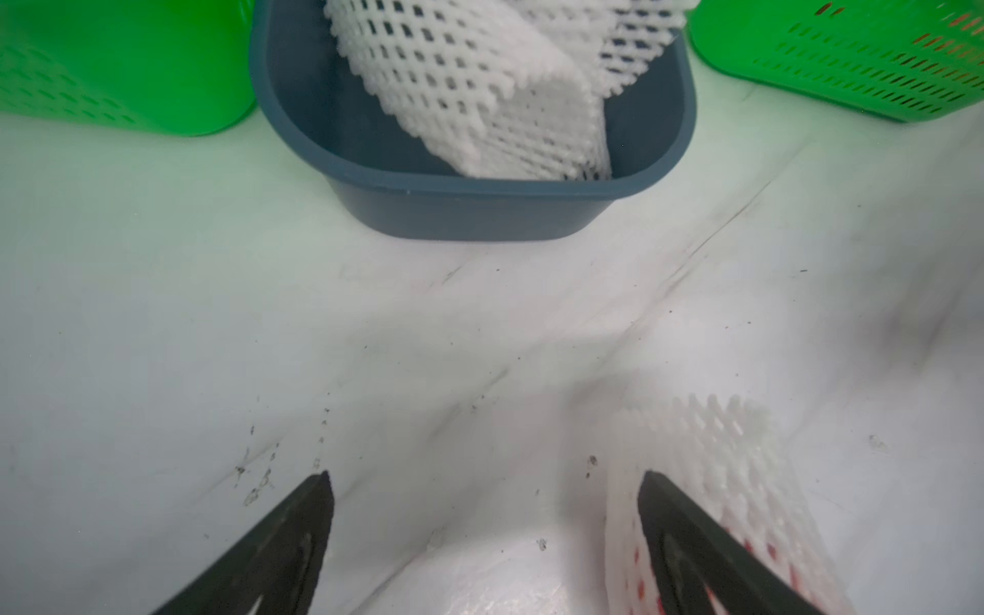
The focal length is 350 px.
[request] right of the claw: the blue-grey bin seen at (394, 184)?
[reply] no
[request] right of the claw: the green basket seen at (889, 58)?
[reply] yes
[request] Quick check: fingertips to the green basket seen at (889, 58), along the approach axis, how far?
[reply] 17.0 cm
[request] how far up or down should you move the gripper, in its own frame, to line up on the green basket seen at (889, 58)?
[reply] 11.4 cm up
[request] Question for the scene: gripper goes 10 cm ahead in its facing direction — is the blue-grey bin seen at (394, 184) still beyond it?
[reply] no
